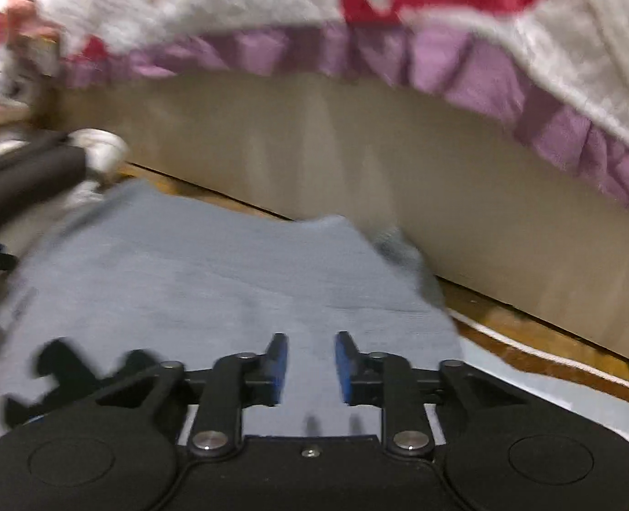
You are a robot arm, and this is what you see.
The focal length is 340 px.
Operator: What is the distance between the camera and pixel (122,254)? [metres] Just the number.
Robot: 0.35
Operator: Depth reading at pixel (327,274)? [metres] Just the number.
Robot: 0.32
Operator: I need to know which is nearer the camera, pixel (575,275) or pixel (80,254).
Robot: pixel (575,275)
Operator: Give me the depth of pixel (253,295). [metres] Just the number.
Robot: 0.31
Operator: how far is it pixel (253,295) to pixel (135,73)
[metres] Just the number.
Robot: 0.29
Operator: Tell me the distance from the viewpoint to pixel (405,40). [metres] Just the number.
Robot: 0.18
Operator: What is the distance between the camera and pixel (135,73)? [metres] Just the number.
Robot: 0.31
